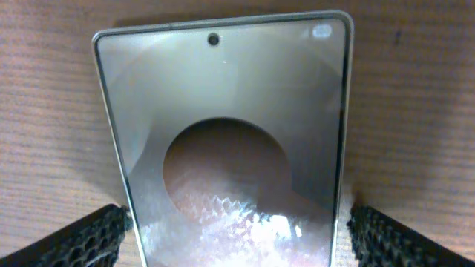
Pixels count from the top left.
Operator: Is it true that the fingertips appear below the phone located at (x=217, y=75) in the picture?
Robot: yes
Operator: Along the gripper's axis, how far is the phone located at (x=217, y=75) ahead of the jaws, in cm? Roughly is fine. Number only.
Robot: 1
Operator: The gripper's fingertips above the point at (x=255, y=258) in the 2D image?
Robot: yes
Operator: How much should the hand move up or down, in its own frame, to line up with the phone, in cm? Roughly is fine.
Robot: up by 5
